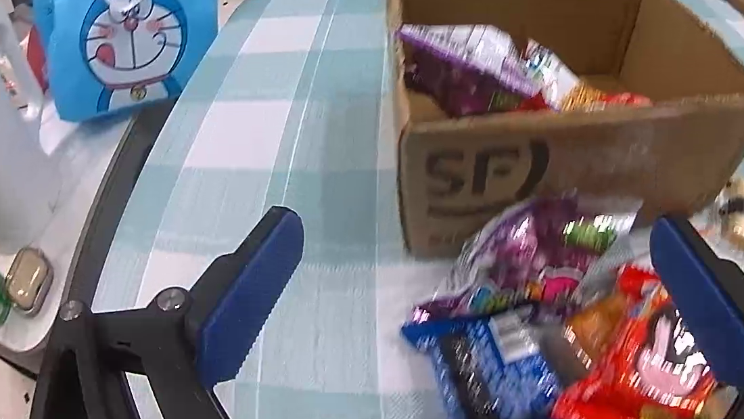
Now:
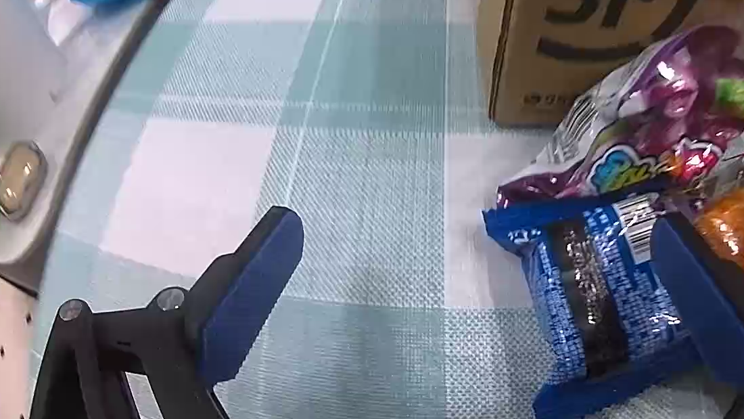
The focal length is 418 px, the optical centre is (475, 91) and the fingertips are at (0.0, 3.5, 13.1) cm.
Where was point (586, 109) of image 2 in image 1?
[470, 251]
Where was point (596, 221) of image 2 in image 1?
[475, 333]
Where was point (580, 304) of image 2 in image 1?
[464, 388]
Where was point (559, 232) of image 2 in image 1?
[451, 340]
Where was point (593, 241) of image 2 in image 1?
[473, 346]
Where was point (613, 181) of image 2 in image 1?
[484, 307]
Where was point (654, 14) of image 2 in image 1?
[512, 182]
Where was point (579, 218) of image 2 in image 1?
[464, 331]
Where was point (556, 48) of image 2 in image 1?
[442, 210]
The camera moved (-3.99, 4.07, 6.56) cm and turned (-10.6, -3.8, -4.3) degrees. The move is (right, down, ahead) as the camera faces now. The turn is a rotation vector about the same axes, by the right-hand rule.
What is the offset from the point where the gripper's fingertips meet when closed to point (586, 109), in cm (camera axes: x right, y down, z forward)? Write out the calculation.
In image 1: (470, 251)
Lens distortion: small
Without the rotation = (470, 251) rotated by (10.6, 3.8, 4.3) degrees = (489, 168)
Disparity in x = 489 - 586 = -97 px
Pixels from centre = 489 - 475 = 14 px
Depth = (focal length * move right - pixels from centre * move ahead) / disparity = (418 * (-3.99) - 14 * 6.56) / (-97) = (-1667.82 - 91.84) / (-97) = -1759.66 / (-97) = 18.1 cm
Right of the camera: about 5.0 cm
Down from the camera: about 0.8 cm
Offset = (right, down, depth) - fingertips = (5.0, 0.8, 18.1) - (0.0, 3.5, 13.1) = (5.0, -2.7, 5.0) cm
Between the fingers? no
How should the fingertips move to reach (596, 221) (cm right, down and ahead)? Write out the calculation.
In image 1: (475, 333)
Lens distortion: too large to triangulate
Depth: about 14.7 cm
Right of the camera: about 4.6 cm
Down from the camera: about 4.9 cm
Offset = (right, down, depth) - fingertips = (4.6, 4.9, 14.7) - (0.0, 3.5, 13.1) = (4.6, 1.4, 1.6) cm
Between the fingers? maybe
